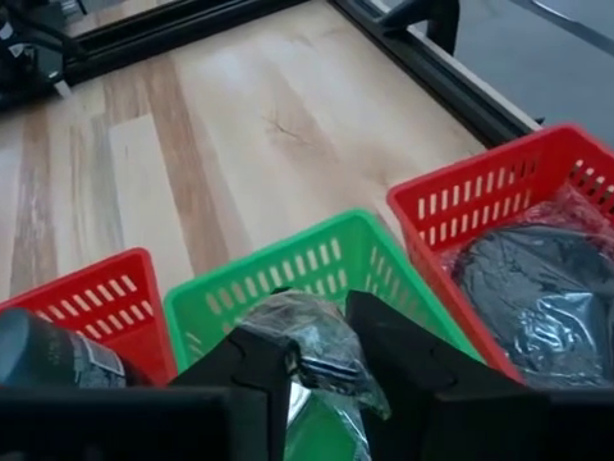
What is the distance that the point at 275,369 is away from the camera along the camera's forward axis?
0.213 feet

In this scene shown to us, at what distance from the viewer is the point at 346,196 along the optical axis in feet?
0.973

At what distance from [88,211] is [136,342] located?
135 millimetres

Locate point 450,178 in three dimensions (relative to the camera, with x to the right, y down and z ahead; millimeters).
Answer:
(76, -28, 226)

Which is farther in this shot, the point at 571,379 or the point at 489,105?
the point at 489,105

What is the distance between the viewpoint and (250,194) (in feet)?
1.019

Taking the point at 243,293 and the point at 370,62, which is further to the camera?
the point at 370,62

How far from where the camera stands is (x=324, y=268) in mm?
225

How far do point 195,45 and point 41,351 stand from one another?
0.411 metres

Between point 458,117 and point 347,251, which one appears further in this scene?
point 458,117

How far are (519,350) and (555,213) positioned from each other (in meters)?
0.087

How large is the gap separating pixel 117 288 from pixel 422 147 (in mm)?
233

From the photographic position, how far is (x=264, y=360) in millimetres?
66

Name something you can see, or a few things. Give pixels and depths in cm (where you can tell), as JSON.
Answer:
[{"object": "green tray", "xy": [293, 272], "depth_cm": 21.8}, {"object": "crinkled clear packet", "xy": [306, 336]}]

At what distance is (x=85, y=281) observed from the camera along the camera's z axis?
8.49 inches

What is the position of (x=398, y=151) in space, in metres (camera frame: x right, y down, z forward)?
(0.068, -0.059, 0.316)

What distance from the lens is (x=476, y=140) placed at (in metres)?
0.313

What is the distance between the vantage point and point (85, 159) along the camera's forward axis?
0.362m
